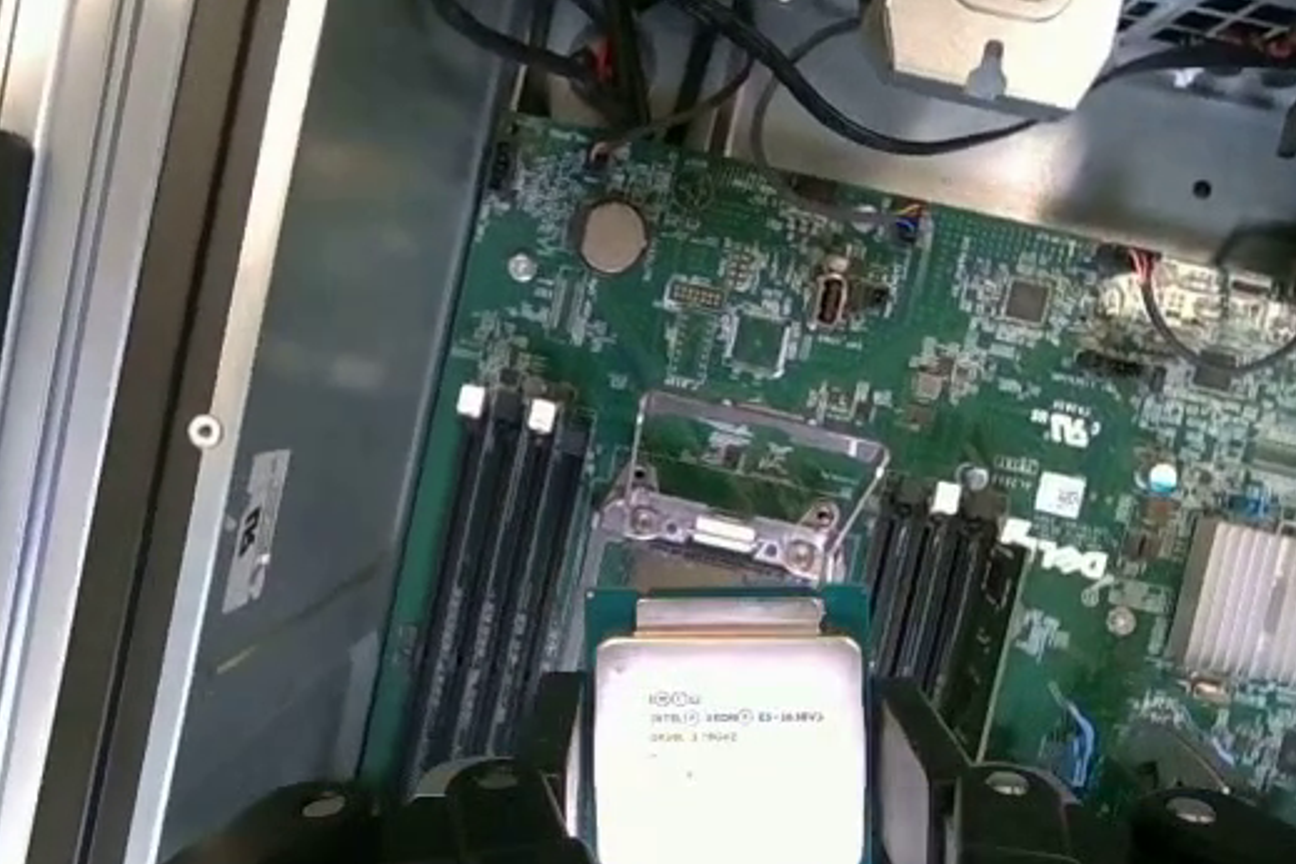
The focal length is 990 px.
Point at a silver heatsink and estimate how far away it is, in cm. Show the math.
Pixel: (1269, 598)
Endpoints: (1252, 677), (1282, 535)
Apparent size = sqrt((1282 - 1252)**2 + (677 - 535)**2) = 145 px
Physical size ~ 4.2 cm
Depth = focal length * physical size / apparent size = 990 * 4.2 / 145 = 28.7 cm
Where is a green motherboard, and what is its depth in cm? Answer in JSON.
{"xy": [1035, 363], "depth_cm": 28.8}
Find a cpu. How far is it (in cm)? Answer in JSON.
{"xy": [727, 770], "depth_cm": 13.9}
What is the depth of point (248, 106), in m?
0.139
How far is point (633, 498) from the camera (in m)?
0.283
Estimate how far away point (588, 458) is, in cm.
29.3
